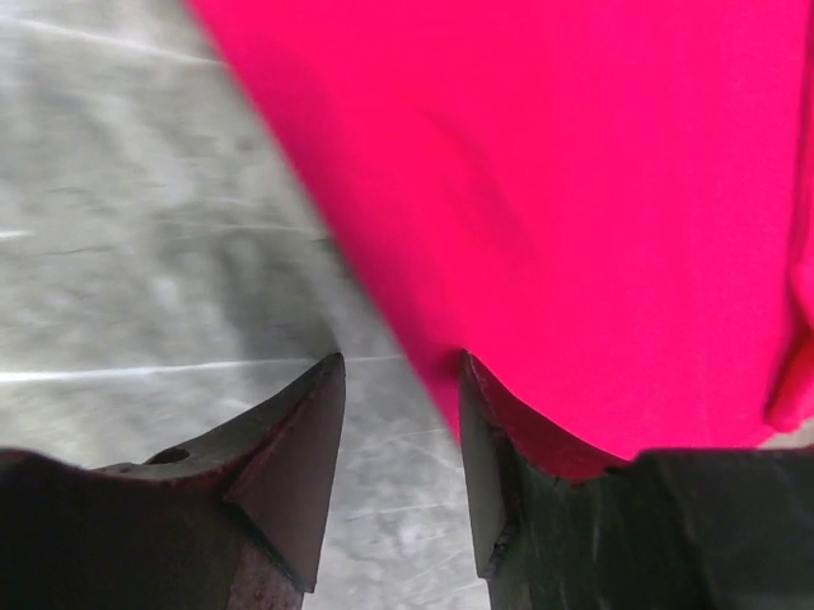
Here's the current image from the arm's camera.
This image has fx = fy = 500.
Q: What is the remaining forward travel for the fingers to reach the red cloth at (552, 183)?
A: 3.5 centimetres or so.
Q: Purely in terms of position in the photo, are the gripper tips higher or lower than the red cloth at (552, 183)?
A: The gripper tips are lower in the photo.
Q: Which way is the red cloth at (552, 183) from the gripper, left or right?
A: Right, that's it.
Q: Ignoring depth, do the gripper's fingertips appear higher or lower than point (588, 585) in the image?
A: The gripper's fingertips are higher in the image.
